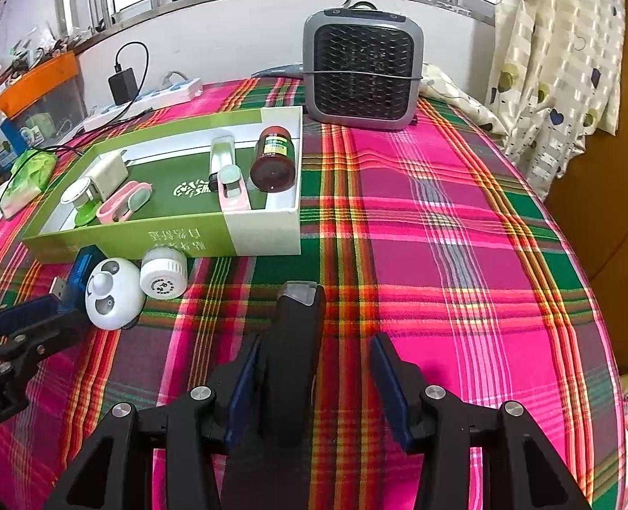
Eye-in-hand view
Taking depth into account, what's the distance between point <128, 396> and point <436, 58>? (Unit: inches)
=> 30.9 in.
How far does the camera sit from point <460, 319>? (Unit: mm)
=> 130 mm.
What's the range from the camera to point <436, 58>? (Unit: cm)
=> 49.9 cm.
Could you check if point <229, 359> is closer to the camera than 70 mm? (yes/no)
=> No.
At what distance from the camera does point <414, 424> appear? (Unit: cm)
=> 6.5 cm.
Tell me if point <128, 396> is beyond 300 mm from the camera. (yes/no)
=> No.
